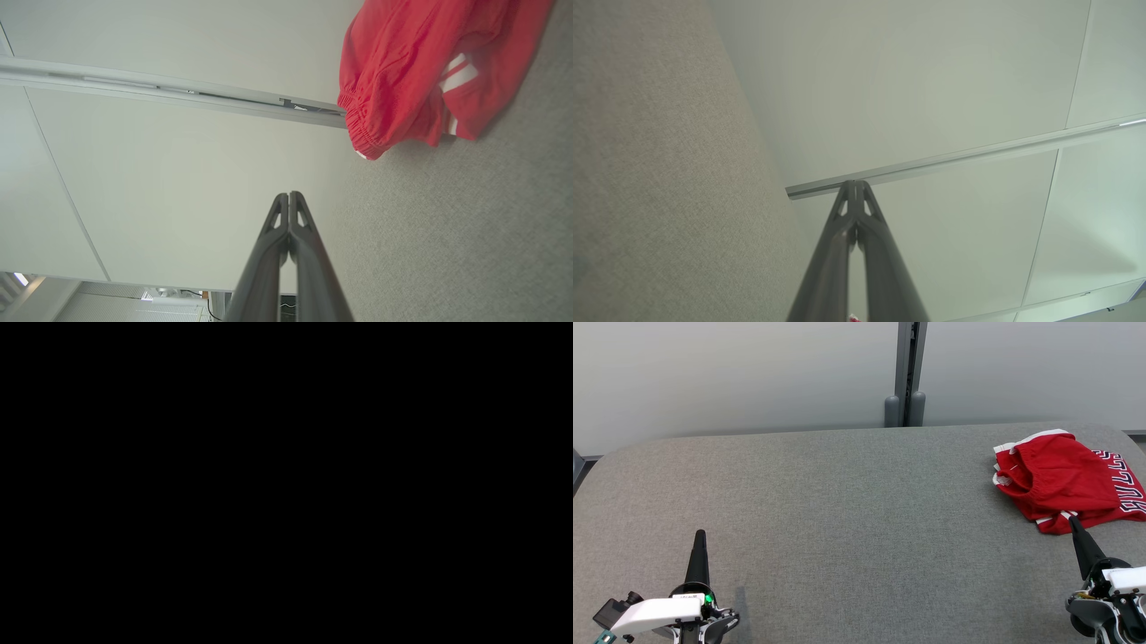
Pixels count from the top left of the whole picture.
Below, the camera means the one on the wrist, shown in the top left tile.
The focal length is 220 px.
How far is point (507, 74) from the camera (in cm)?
12.6
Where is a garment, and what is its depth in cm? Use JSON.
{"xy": [416, 77], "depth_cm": 14.9}
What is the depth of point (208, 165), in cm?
75.6
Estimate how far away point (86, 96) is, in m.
0.632
